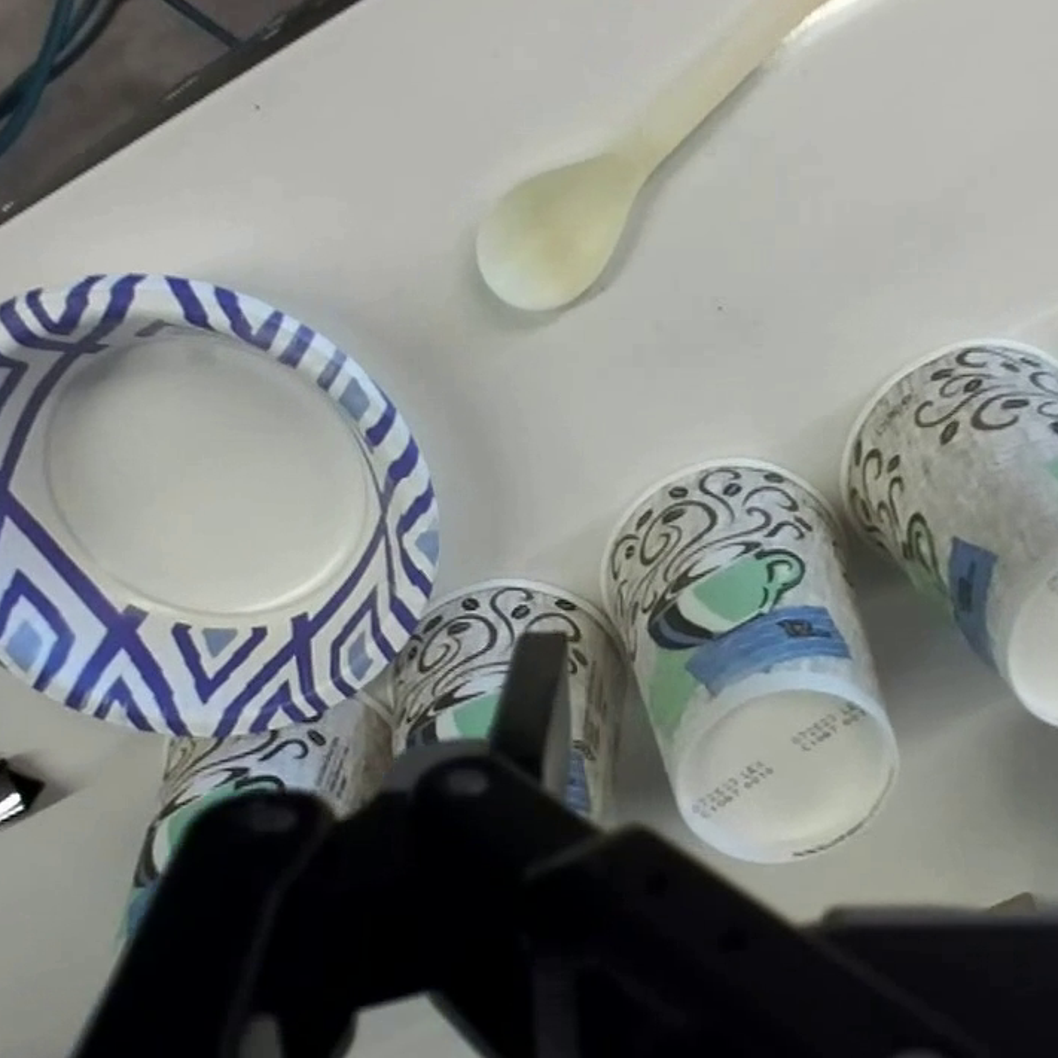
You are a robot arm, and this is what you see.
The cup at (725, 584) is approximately 65 millimetres in width.
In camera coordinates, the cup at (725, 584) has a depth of 315 millimetres.
